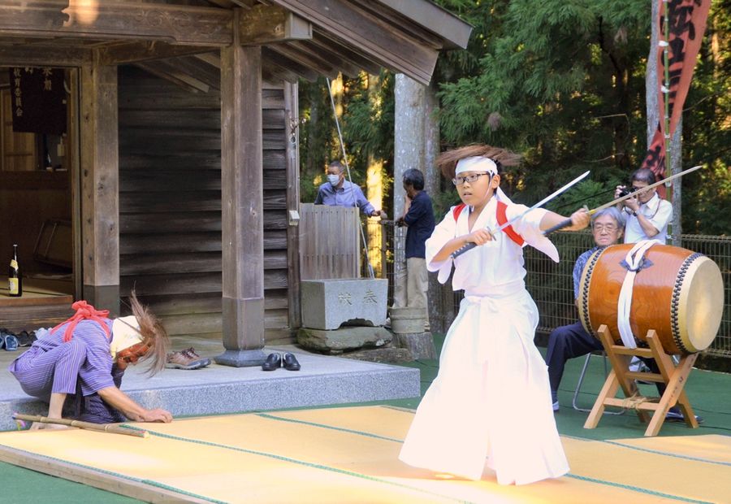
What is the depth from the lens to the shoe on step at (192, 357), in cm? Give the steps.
Edges: (177, 361), (211, 361)
Actual span across the view ≈ 25.2 cm
Apparent span = 211 − 177 = 34 px
Focal length ≈ 1130 px
Distance from the camera = focal length × actual span ÷ apparent span = 1130 × 25.2 ÷ 34 = 837.5 cm
